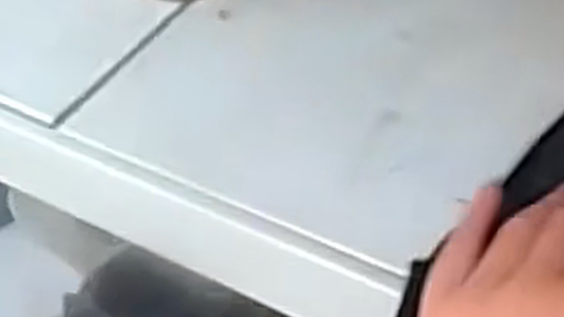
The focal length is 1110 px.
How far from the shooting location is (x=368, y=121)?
0.515 m

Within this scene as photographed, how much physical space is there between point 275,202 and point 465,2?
0.474 feet

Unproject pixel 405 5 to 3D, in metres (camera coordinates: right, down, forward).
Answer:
(0.062, -0.077, 0.556)

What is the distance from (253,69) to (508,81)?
0.123 m

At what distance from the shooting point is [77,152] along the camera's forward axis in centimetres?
52.6

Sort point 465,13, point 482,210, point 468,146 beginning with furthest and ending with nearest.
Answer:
1. point 465,13
2. point 468,146
3. point 482,210

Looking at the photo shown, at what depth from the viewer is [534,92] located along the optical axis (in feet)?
1.632

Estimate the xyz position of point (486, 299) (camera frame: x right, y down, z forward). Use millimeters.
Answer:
(73, 50, 395)

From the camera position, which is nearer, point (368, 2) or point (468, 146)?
point (468, 146)

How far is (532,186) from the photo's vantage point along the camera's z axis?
0.450 meters

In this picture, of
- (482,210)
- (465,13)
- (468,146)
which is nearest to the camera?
(482,210)

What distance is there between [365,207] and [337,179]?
20 mm

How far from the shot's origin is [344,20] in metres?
0.550

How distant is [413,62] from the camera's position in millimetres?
526

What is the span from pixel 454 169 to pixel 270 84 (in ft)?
0.338

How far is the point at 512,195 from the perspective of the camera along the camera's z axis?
1.473ft

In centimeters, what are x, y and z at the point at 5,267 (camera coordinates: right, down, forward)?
(-22.7, 8.9, 91.8)

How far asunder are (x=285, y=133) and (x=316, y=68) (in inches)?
1.48

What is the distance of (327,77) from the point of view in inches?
20.92

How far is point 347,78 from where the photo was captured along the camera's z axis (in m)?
0.529

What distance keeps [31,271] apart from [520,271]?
580mm

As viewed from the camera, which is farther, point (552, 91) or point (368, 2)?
point (368, 2)
